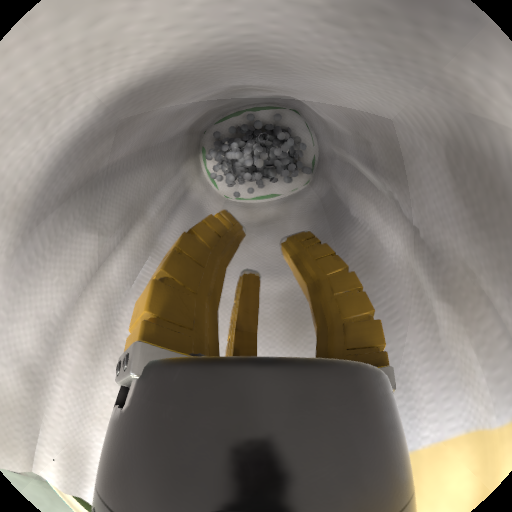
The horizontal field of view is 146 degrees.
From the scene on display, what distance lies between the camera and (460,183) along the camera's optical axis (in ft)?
0.21

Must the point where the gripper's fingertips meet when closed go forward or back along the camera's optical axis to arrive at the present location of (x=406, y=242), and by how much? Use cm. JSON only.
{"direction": "forward", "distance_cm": 1.9}

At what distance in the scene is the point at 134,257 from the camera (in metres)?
0.25

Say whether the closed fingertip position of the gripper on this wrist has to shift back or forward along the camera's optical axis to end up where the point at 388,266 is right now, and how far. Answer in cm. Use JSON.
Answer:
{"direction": "forward", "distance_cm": 6.0}

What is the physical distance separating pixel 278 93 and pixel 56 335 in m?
0.42

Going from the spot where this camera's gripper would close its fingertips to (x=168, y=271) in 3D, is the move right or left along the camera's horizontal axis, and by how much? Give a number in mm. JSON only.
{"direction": "left", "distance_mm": 28}

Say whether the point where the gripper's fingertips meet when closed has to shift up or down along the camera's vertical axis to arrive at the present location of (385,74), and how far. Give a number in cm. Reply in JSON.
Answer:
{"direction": "up", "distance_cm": 6.9}

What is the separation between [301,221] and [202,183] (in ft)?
0.90

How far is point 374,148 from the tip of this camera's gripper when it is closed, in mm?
167

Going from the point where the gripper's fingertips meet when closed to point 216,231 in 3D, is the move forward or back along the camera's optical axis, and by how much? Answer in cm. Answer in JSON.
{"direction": "back", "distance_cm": 4.2}

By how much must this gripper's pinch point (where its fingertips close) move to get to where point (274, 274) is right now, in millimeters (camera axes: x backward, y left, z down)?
(-209, -30, 33)

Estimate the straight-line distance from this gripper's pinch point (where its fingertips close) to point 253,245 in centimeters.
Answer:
28.5

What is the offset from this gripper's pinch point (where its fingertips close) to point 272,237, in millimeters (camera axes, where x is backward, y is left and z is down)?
(-295, -34, -38)

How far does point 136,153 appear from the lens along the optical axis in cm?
21.8

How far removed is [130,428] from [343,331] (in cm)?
6.8

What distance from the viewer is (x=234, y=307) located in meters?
0.13

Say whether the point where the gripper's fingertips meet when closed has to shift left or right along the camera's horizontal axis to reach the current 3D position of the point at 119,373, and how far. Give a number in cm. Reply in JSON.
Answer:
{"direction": "left", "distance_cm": 3.6}

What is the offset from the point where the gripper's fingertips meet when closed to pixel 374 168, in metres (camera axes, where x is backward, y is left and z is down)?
(-0.041, -0.126, -0.093)

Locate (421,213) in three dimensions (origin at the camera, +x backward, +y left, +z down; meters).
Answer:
(-0.121, -0.133, -0.034)

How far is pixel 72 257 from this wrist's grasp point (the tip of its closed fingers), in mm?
183
